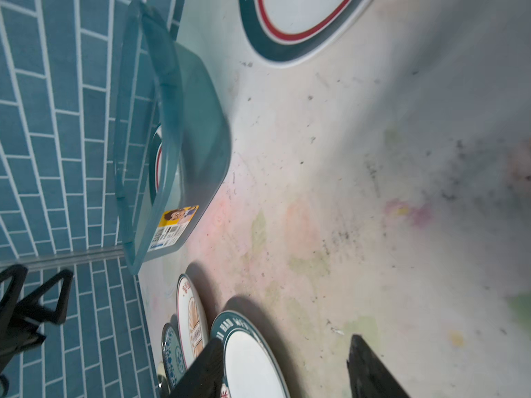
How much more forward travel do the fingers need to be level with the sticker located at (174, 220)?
Approx. 21.9 centimeters
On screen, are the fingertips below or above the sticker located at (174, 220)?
Below
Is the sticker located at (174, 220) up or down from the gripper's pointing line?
Down
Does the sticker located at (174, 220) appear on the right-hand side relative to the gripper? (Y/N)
N
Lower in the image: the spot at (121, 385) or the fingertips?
The spot at (121, 385)
